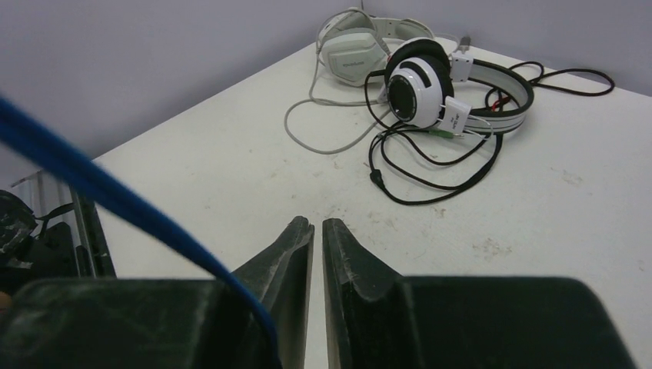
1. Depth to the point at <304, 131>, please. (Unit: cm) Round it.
55 cm
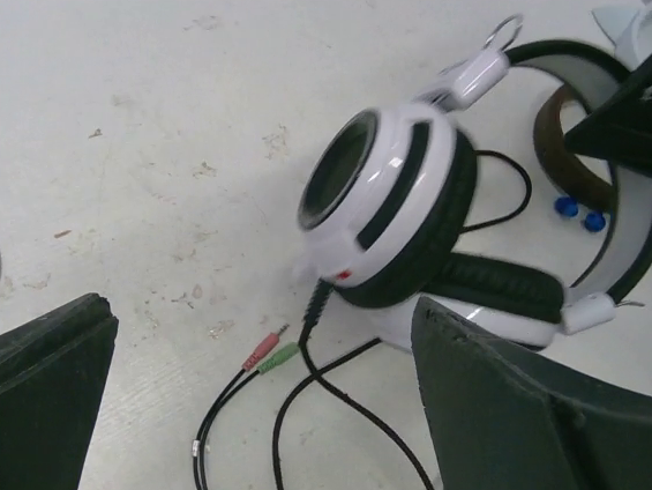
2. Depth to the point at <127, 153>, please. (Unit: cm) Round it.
40 cm
